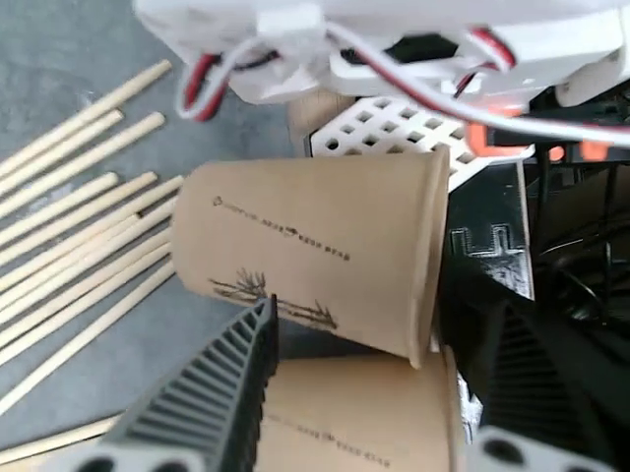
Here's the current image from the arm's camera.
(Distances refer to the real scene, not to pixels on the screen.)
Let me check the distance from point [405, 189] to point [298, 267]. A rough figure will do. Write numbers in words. four centimetres
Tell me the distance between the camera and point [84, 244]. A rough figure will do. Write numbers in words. twenty-two centimetres
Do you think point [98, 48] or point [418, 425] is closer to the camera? point [418, 425]
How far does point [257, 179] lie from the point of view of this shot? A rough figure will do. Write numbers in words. fifteen centimetres
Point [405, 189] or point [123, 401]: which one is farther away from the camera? point [123, 401]
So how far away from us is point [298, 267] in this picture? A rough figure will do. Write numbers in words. fourteen centimetres
